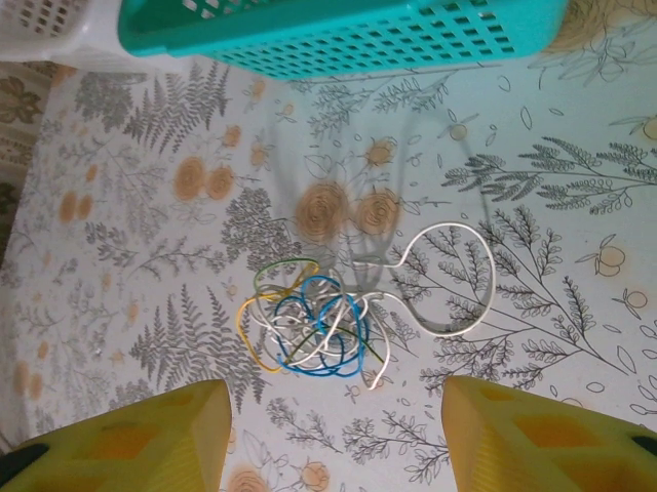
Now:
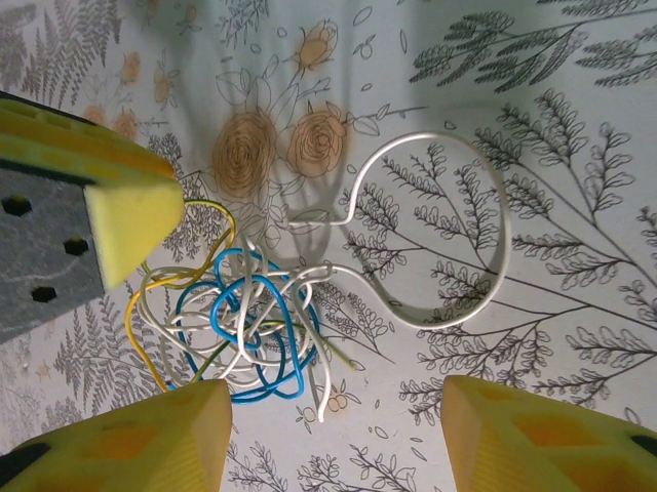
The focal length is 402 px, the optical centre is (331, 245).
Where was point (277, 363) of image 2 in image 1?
[338, 354]
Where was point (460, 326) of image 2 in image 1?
[461, 335]
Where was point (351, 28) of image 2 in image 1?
[406, 145]
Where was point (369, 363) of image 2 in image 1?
[400, 357]
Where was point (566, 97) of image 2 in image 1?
[530, 211]
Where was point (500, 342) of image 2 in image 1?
[484, 346]
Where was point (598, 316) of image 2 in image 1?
[539, 333]
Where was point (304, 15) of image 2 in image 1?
[375, 130]
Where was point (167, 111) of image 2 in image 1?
[261, 172]
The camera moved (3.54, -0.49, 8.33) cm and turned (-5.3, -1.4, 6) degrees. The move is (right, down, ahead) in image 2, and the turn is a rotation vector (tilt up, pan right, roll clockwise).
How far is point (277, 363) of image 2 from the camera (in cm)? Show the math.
Same point in image 1: (338, 354)
Lens distortion: small
Corrected for the turn = (338, 354) rotated by (5.3, 1.4, -6) degrees = (357, 313)
Disparity in x = 357 - 277 = 80 px
Pixels from centre = 357 - 331 = 26 px
Depth = (focal length * move right - pixels from centre * move ahead) / disparity = (402 * 3.54 - 26 * 8.33) / 80 = (1423.08 - 216.58) / 80 = 1206.5 / 80 = 15.1 cm
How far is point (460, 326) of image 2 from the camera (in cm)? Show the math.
Same point in image 1: (461, 335)
Lens distortion: small
Corrected for the turn = (461, 335) rotated by (5.3, 1.4, -6) degrees = (477, 283)
Disparity in y = 283 - 326 = -43 px
Pixels from centre = 283 - 245 = 38 px
Depth = (focal length * move down - pixels from centre * move ahead) / disparity = (402 * (-0.49) - 38 * 8.33) / (-43) = (-196.98 - 316.54) / (-43) = -513.52 / (-43) = 11.9 cm
